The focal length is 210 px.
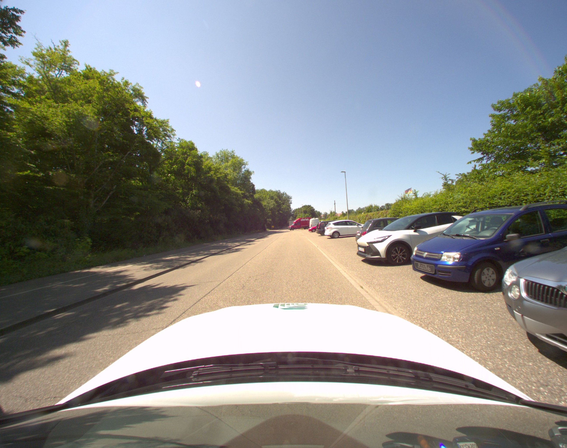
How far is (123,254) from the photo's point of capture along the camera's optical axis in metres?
11.9

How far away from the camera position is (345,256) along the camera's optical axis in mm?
9125

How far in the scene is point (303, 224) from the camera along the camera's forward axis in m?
62.1

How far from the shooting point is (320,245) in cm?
1394

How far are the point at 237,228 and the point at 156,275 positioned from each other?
32277 millimetres

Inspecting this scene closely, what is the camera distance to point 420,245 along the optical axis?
16.7 ft

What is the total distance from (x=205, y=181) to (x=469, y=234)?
92.8ft

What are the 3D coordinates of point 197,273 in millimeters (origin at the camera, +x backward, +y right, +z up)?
(-7493, -3164, -1754)

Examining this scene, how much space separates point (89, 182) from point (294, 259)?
1470cm

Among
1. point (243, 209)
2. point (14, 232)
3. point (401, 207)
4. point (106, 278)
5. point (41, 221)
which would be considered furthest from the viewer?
point (243, 209)

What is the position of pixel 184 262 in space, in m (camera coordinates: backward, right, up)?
(-10.20, -4.97, -1.87)

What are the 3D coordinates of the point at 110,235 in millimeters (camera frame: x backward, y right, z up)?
(-12762, -10674, -752)

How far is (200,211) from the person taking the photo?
73.7 feet

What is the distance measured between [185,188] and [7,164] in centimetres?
1613

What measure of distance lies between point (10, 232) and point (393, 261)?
14.5m

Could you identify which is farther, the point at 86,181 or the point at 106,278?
the point at 86,181

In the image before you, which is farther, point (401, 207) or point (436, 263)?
point (401, 207)

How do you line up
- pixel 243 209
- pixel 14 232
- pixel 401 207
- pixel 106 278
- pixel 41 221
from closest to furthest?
pixel 106 278 < pixel 14 232 < pixel 41 221 < pixel 401 207 < pixel 243 209

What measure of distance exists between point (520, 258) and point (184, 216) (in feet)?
74.4

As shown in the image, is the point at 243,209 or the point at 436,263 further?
the point at 243,209

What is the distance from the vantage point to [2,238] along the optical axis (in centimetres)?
821

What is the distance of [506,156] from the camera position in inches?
589

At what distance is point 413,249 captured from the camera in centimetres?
533
